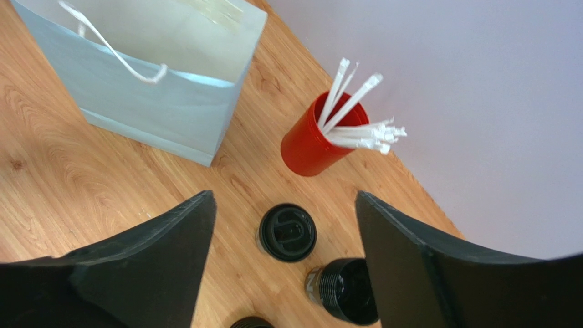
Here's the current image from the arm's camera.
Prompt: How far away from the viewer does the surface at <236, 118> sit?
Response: 579 millimeters

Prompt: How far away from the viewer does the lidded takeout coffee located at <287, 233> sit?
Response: 431 millimeters

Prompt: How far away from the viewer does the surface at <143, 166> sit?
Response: 491 millimeters

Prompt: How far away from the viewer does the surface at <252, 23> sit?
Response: 337 millimeters

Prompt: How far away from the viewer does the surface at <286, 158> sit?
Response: 571 millimeters

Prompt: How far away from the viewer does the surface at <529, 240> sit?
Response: 569 millimeters

